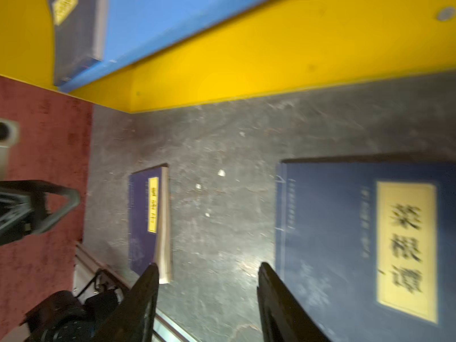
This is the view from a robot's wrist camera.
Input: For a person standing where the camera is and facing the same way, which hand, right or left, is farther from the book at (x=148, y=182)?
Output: right
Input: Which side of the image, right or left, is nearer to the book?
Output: left
